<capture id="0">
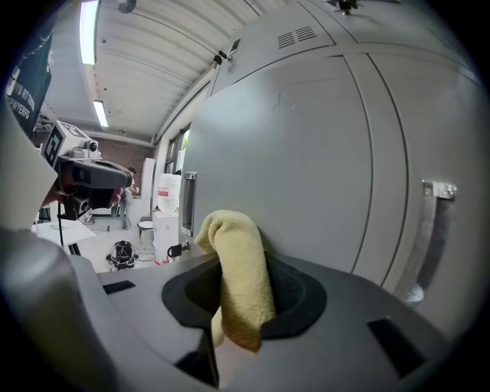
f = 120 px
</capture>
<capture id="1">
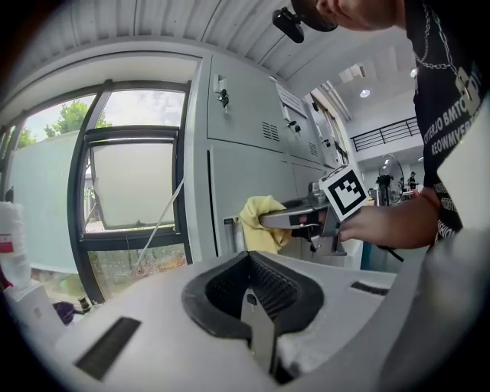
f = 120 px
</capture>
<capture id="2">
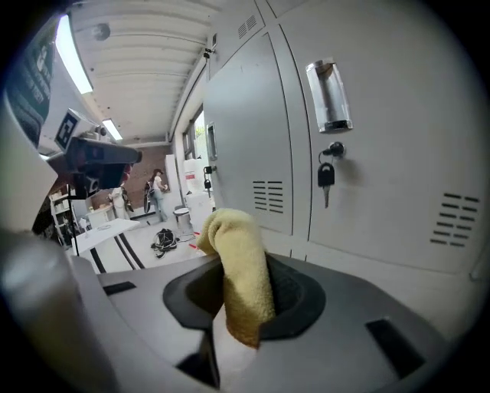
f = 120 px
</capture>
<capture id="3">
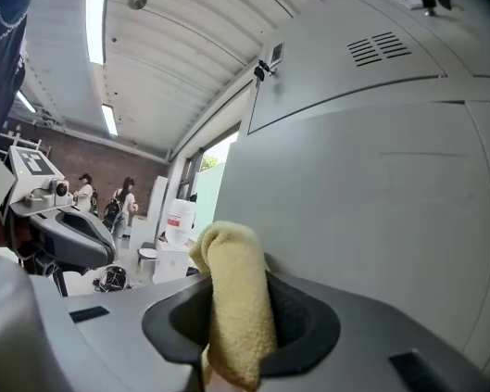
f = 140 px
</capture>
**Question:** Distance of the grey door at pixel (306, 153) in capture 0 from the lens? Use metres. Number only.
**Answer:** 0.087

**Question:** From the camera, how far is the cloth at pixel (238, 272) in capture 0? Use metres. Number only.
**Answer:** 0.065

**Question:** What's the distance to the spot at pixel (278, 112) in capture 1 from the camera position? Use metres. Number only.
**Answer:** 0.402

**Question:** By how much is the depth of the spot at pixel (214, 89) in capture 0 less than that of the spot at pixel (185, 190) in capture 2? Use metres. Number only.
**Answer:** 3.416

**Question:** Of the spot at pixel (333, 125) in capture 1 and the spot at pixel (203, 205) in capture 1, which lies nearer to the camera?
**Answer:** spot at pixel (203, 205) in capture 1

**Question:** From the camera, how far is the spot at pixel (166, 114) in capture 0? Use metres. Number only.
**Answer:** 2.213

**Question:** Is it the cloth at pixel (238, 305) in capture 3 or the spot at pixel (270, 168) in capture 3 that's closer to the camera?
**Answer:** cloth at pixel (238, 305) in capture 3

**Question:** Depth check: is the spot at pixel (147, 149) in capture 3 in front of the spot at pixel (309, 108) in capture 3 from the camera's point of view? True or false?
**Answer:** False.

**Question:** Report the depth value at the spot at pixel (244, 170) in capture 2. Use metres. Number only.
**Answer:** 0.240

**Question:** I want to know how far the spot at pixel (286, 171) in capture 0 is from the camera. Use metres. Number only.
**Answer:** 0.097

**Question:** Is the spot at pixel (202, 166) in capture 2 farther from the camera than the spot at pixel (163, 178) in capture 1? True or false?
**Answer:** True.

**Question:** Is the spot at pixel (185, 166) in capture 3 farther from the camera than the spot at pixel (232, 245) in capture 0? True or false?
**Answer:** True.

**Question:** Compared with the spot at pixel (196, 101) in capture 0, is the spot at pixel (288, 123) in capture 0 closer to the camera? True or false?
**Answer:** True.

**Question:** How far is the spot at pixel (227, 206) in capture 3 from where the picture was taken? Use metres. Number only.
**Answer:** 0.175

